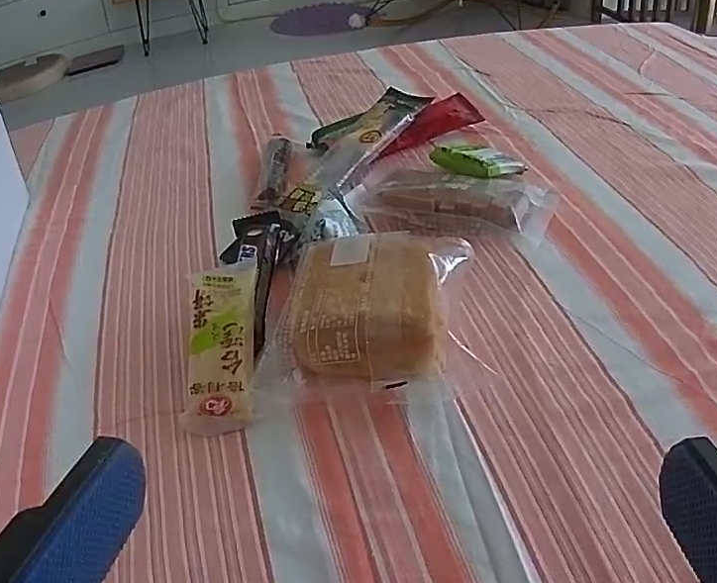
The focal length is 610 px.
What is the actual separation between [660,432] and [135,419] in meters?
0.27

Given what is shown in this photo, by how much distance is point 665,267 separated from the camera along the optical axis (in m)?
0.36

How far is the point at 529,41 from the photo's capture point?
0.70 metres

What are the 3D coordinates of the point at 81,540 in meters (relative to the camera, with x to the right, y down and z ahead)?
(-0.045, 0.040, 0.085)

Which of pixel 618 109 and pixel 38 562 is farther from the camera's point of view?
pixel 618 109

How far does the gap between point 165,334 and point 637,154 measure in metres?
0.39

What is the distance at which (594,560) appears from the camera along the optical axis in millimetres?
222

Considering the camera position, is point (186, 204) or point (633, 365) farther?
point (186, 204)

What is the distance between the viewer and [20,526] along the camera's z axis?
0.257 ft

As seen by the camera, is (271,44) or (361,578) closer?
(361,578)

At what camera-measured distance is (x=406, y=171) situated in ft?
1.48

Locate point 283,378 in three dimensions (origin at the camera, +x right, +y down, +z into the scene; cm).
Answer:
(-3.9, 4.5, 31.3)

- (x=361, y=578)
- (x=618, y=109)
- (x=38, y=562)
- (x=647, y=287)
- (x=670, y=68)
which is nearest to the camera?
(x=38, y=562)

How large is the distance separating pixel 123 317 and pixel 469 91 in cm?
40.3

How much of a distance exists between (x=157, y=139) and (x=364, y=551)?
455 mm

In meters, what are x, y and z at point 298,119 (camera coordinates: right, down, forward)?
(-0.058, -0.163, 0.562)

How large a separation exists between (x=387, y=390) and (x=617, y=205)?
0.23 metres

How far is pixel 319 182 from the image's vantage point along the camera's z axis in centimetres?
42.6

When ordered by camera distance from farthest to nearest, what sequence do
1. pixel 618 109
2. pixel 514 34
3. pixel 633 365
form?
pixel 514 34, pixel 618 109, pixel 633 365

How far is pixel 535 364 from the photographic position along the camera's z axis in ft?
1.01

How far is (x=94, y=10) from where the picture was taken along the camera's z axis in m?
2.38

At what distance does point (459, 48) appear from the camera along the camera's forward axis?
69.4 cm

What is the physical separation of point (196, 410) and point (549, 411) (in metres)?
0.17
